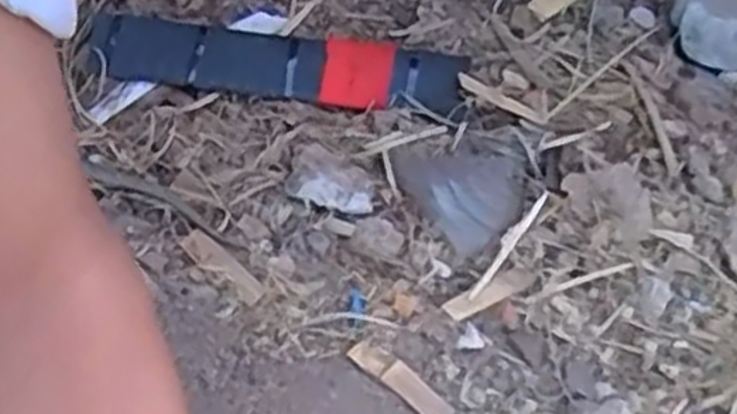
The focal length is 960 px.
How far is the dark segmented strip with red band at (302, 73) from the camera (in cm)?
74.0
